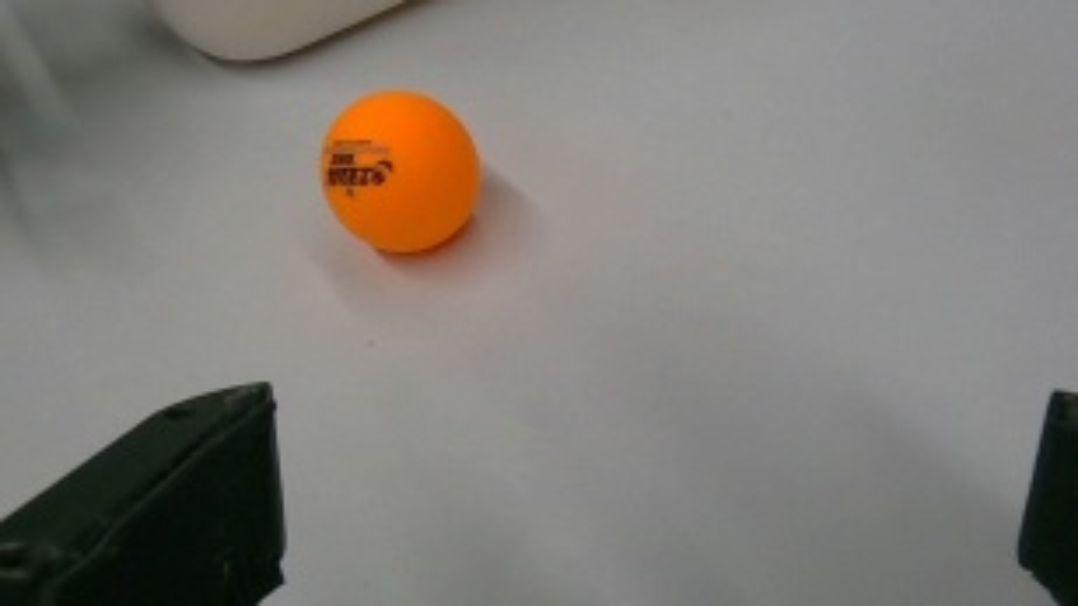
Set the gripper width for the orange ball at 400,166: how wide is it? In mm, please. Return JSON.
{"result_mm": 37}
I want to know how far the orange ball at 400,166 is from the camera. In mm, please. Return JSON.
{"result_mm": 179}
